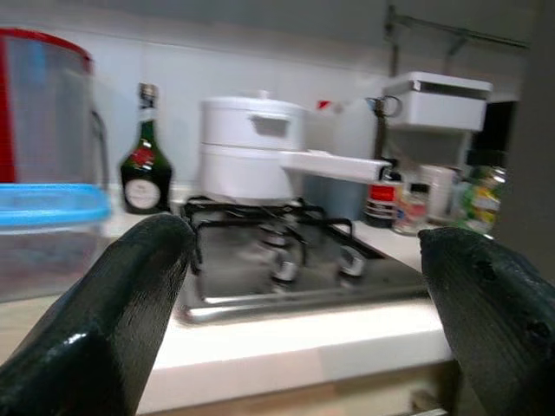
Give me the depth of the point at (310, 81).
84.5 cm
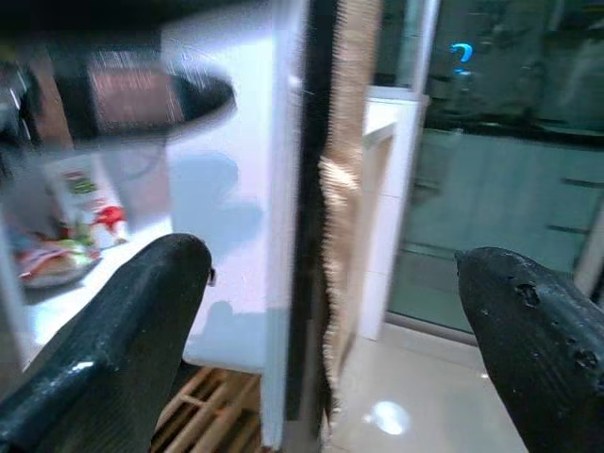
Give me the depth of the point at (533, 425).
7.1 cm
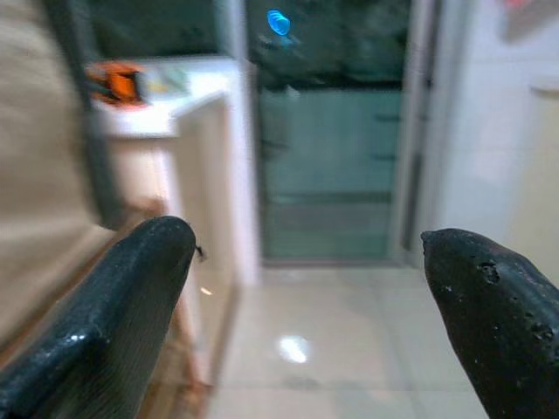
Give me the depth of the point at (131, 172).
69.7 cm
